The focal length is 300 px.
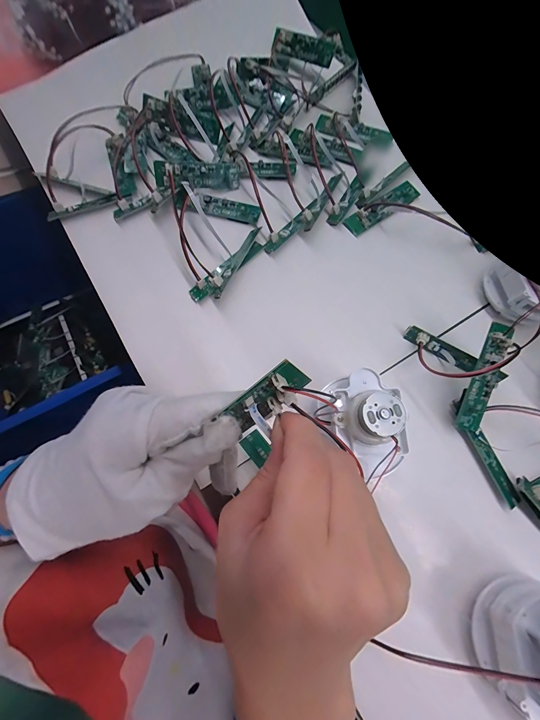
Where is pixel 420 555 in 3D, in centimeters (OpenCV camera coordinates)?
(10.8, 14.1, 21.9)

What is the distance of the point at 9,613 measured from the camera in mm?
177

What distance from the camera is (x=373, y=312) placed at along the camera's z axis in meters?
0.310

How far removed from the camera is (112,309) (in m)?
0.284

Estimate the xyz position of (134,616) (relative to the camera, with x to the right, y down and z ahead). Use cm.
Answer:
(-10.0, 18.9, 22.5)

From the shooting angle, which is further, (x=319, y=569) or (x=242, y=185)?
(x=242, y=185)

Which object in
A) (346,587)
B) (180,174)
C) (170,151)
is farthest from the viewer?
(170,151)

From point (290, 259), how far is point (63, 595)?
31.6 cm

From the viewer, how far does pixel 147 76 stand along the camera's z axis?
1.144 ft

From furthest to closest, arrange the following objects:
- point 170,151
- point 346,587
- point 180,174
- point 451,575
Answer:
point 170,151 > point 180,174 > point 451,575 > point 346,587

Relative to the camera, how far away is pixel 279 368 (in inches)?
5.27

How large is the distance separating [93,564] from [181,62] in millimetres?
517

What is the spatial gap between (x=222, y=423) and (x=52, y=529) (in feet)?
0.324

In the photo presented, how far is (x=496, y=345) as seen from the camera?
0.227 metres

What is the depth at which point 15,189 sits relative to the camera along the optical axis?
563 millimetres

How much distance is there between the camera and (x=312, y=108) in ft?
1.207

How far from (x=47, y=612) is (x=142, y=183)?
36.2 centimetres

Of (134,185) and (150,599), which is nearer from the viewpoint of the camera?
(150,599)

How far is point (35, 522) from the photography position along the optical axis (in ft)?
0.477

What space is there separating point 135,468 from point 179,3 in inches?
21.45

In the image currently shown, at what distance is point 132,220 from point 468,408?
35.0cm

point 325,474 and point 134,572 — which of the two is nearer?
point 325,474

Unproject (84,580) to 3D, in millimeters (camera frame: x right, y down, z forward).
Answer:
(-136, 161, 223)
